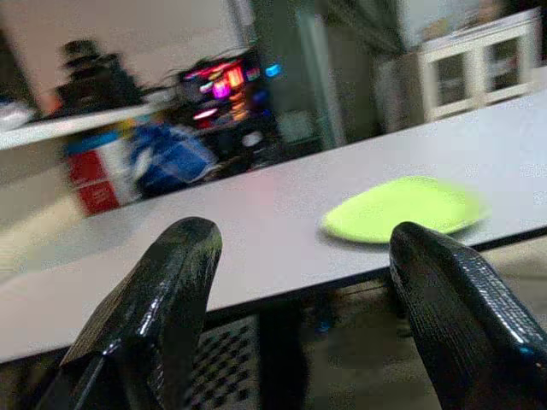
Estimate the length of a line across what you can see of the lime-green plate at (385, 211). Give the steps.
Real size ≈ 21.8 cm
Edges: (322, 221), (477, 197)
Apparent size = √((477 - 322)² + (221 - 197)²) = 157 px
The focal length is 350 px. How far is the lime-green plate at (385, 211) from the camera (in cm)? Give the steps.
Distance from the camera = focal length · real size / apparent size = 350 · 21.8 / 157 = 48.6 cm
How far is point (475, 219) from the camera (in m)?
0.43
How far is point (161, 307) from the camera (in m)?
0.07
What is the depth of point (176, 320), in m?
0.07
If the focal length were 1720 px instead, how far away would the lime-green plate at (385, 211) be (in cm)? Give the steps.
Distance from the camera = focal length · real size / apparent size = 1720 · 21.8 / 157 = 238.8 cm
